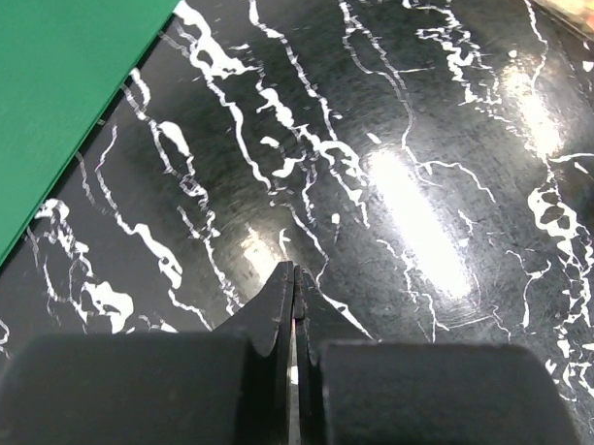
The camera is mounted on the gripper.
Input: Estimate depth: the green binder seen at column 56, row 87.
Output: 0.248 metres from the camera.
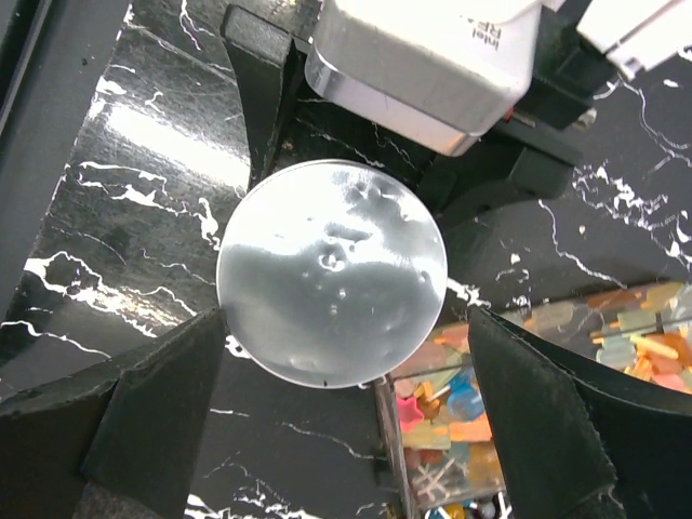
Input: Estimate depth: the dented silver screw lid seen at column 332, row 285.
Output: 0.151 metres from the camera.
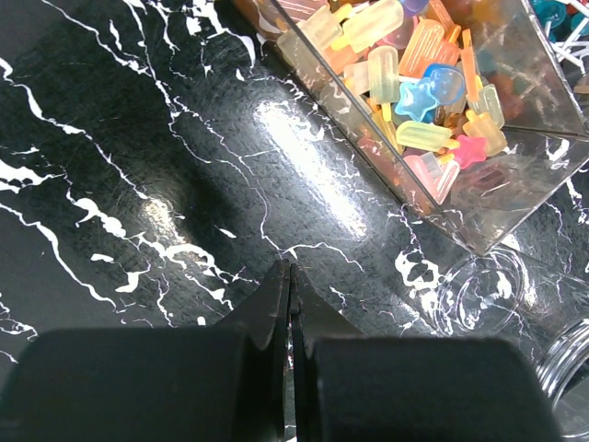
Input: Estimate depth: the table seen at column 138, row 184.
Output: 0.188 metres from the camera.
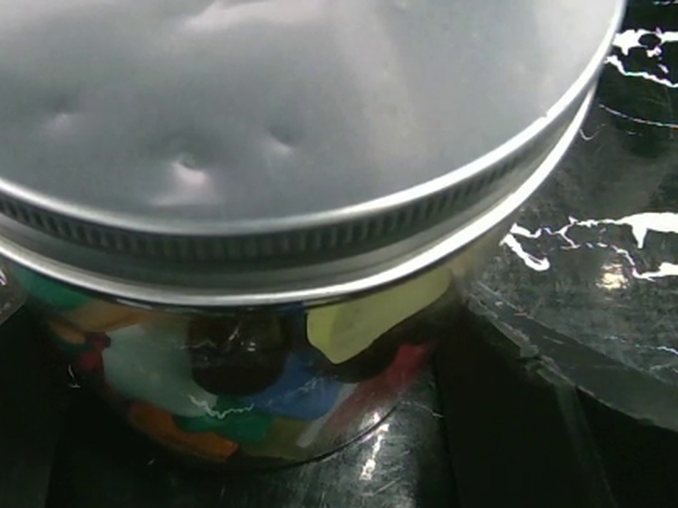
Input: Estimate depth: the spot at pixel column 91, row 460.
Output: 0.136 metres from the camera.
